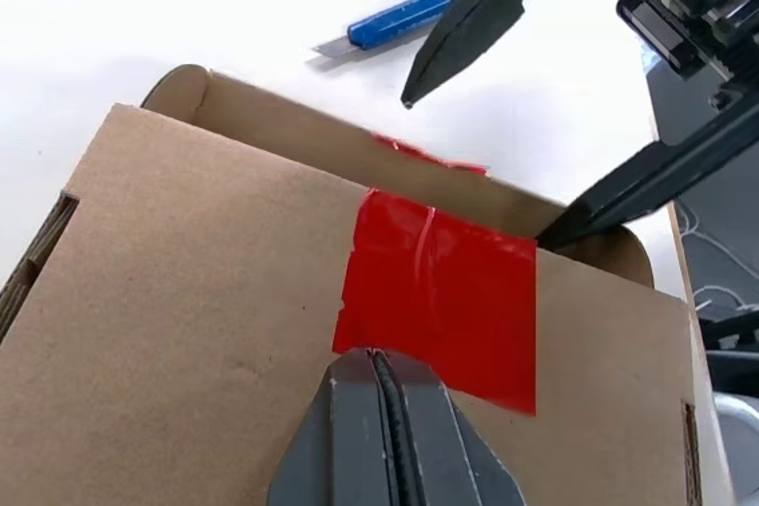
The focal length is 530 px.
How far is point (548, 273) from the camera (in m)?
0.130
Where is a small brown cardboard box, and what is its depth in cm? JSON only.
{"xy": [110, 427], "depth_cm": 9.1}
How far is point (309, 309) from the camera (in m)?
0.110
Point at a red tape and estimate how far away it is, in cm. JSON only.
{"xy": [440, 287], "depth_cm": 12.0}
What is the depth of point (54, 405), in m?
0.091
